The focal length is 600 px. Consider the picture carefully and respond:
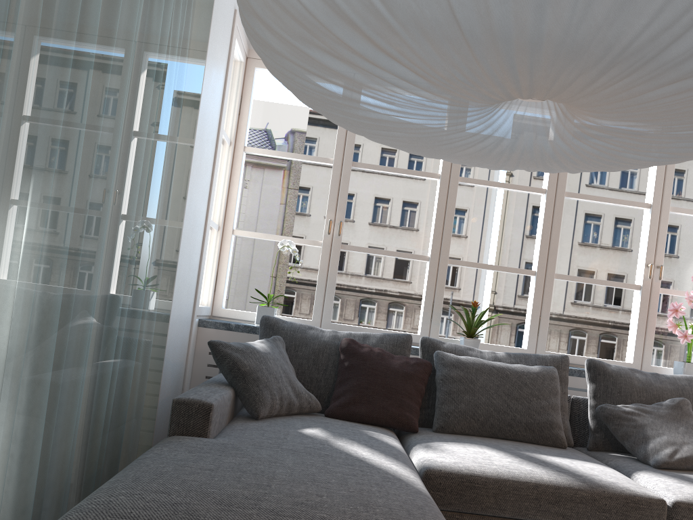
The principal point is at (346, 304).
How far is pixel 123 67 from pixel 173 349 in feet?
4.79

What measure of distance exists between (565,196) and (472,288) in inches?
2106

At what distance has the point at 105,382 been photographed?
207cm

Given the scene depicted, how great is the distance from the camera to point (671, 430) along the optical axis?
2.89 meters

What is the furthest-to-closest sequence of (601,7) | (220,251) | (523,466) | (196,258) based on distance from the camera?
(220,251) → (196,258) → (523,466) → (601,7)

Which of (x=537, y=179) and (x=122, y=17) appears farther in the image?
(x=537, y=179)

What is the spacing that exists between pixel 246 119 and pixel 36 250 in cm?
253

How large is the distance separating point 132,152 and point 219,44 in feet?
4.28

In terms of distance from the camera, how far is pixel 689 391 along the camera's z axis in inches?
125

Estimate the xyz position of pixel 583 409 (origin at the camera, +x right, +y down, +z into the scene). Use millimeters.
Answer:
(1280, 564, 3240)

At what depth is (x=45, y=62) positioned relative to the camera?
1.40 metres

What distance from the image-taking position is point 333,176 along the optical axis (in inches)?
149

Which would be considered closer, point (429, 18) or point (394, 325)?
point (429, 18)

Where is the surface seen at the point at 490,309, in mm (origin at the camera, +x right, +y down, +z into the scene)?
(12885, 362, 53371)

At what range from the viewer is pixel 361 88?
1.39 m

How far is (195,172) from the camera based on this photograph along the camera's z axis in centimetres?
291

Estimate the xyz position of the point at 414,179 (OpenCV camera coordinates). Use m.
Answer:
(6.65, -12.31, 58.51)

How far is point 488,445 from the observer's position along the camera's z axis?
8.86 feet

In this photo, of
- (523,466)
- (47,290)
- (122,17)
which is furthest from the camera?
(523,466)

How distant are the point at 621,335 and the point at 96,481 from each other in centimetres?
5202

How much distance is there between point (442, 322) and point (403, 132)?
56.1 metres

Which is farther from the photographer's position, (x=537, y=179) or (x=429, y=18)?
(x=537, y=179)

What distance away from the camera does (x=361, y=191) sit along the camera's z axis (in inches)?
2361
